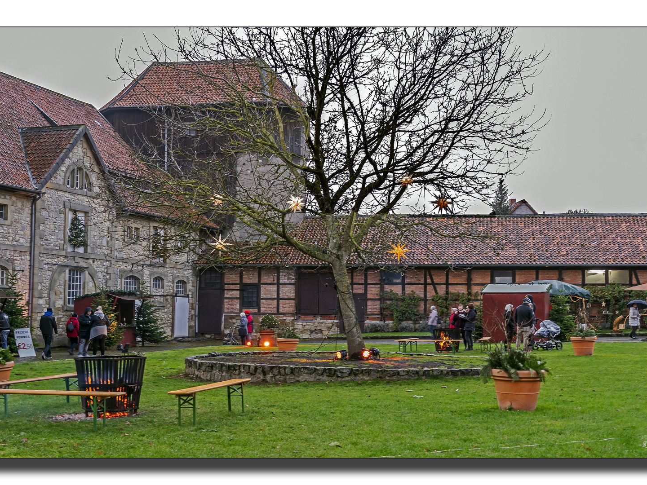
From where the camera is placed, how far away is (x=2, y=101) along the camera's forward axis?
77.8ft

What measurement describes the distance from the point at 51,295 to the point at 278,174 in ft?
44.5

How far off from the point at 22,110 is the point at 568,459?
22.7 meters

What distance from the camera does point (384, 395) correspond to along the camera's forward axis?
38.7 feet

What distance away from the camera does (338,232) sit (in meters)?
14.2

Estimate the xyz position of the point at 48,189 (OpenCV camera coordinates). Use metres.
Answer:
(-8.86, -1.72, 24.10)

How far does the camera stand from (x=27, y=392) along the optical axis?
9.03 m

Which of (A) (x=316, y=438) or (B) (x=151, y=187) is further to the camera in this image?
(B) (x=151, y=187)

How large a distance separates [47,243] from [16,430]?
1631 cm

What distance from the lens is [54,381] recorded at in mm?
14043

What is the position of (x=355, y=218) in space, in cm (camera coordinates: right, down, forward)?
(61, -45, 1444)

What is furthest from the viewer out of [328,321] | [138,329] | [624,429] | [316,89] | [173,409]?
[328,321]

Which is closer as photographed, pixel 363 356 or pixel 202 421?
pixel 202 421

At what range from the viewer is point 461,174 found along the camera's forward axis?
1298cm

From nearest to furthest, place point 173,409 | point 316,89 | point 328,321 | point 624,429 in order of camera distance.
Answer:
point 624,429 < point 173,409 < point 316,89 < point 328,321

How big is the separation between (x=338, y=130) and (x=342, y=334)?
2024cm

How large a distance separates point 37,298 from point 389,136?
1502 centimetres

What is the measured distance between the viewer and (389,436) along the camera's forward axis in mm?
8358

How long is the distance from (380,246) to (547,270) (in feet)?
56.3

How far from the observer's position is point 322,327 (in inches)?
1283

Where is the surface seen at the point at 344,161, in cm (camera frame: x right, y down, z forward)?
(38, -144, 1338)

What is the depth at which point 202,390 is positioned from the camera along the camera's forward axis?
949cm

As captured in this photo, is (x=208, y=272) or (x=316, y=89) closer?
(x=316, y=89)
